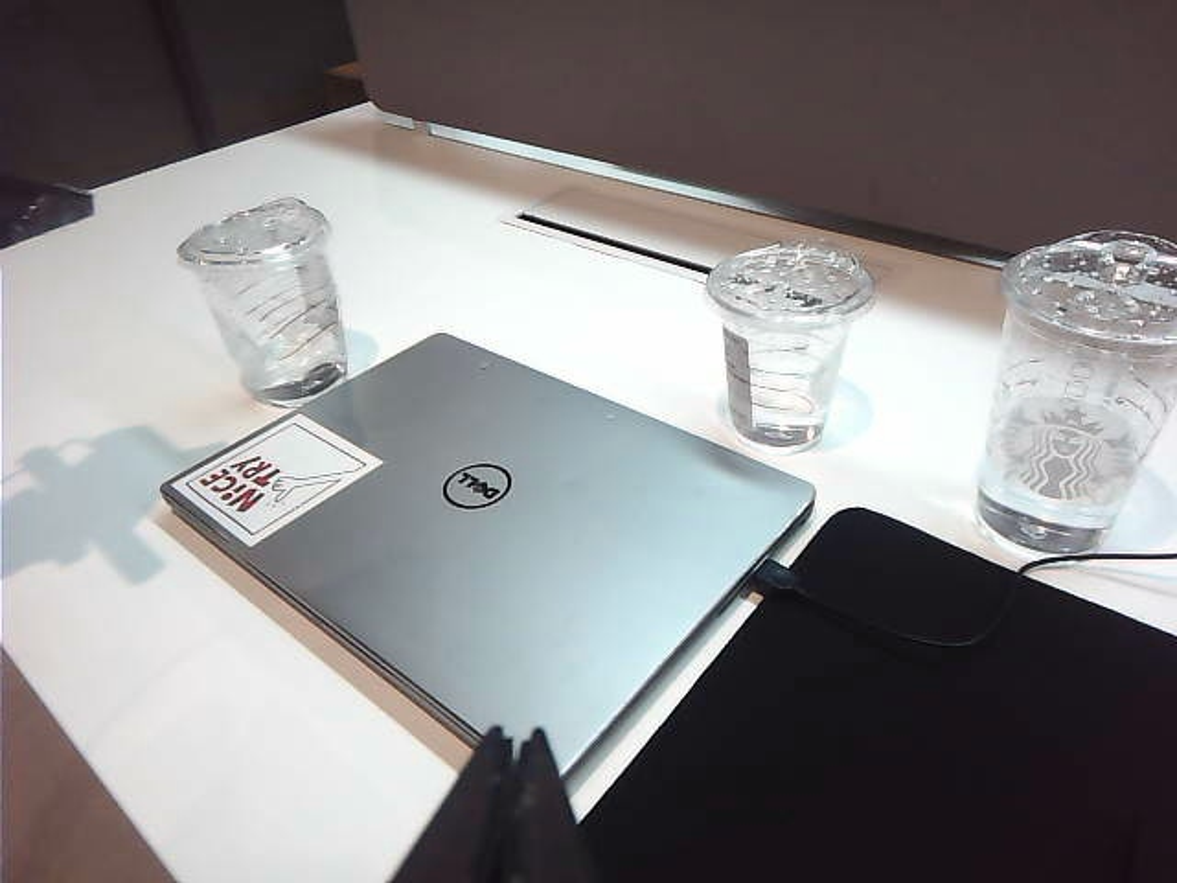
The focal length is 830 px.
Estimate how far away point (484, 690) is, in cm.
37.6
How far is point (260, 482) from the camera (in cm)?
50.5
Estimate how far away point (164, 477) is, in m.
0.547
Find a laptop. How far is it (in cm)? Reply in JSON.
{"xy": [508, 538], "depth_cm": 45.2}
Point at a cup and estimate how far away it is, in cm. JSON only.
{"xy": [1085, 396], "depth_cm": 37.8}
